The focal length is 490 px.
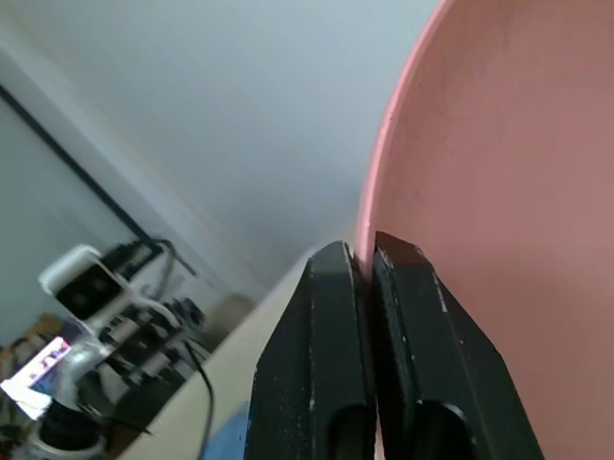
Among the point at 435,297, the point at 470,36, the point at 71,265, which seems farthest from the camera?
the point at 71,265

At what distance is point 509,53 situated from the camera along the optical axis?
12.0cm

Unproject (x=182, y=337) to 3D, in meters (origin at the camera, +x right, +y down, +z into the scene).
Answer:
(-0.095, 0.082, 0.375)

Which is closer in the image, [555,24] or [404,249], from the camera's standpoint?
[404,249]

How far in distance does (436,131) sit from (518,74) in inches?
1.26

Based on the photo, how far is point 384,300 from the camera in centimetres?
7.3

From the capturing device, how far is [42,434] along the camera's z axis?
0.443 m

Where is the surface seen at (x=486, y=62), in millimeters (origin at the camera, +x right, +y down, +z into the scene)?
(44, -41, 117)

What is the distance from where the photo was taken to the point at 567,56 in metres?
0.129

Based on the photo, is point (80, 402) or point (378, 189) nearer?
point (378, 189)

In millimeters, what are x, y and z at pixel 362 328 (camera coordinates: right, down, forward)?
(8, 14, 69)

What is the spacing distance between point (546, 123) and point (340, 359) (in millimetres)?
100

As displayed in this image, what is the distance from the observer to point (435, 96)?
4.30 inches

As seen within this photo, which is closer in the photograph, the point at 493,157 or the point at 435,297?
the point at 435,297

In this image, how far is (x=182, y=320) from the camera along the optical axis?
37.5 centimetres

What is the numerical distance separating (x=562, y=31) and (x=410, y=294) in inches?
3.85

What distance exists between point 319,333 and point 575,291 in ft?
0.305

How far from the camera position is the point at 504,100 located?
12.4cm

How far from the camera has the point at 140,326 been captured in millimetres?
362

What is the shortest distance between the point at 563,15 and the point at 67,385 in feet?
1.477

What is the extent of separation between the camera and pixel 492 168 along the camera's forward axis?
0.404 feet

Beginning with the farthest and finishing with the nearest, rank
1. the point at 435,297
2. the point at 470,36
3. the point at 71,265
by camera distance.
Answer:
1. the point at 71,265
2. the point at 470,36
3. the point at 435,297
